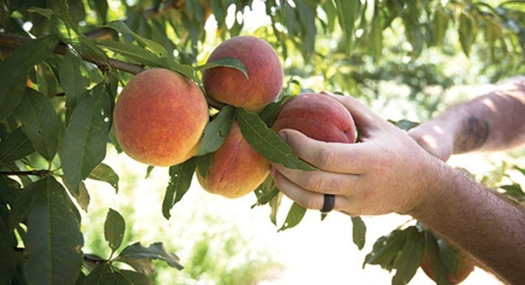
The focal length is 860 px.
Q: Determine whether the ripe peach at pixel (160,118) is narrower than 4 cm.
A) Yes B) No
A: B
Q: From this photo, how wide is the green leaf at pixel (85,137)?
A) 3.3 cm B) 7.0 cm
A: A
Q: Roughly how far is the green leaf at pixel (85,137) from the ripe peach at pixel (160,118) in the actual scene?
A) 4.6 cm B) 9.4 cm C) 6.5 cm D) 13.4 cm
A: C
